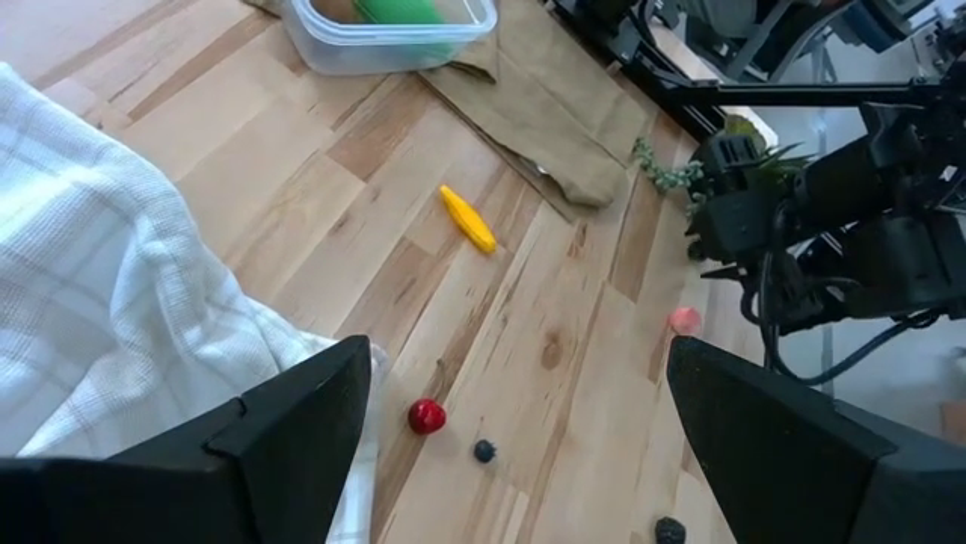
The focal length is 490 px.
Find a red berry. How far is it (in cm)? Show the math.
Position in the image: (427, 414)
Edge pixels: (408, 417), (446, 417)
Apparent size = 446 - 408 = 38 px
True size ~ 2.4 cm
Depth = focal length * true size / apparent size = 490 * 2.4 / 38 = 30.9 cm
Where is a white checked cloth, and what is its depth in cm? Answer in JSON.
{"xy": [139, 339], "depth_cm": 23.0}
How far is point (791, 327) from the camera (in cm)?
41.2
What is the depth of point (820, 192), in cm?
40.7
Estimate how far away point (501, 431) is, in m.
0.356
